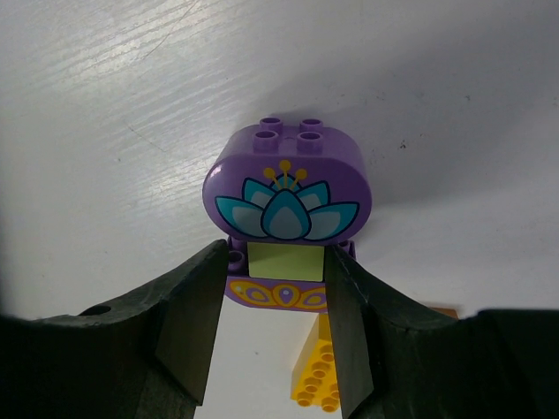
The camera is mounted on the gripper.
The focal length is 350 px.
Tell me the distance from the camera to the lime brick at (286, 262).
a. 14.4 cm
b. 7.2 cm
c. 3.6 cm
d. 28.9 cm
a
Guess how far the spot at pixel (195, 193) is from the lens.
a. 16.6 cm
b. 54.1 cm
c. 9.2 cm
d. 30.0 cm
a
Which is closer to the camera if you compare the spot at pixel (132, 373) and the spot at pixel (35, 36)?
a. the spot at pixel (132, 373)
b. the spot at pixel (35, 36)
a
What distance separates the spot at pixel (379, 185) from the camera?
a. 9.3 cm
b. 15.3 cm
b
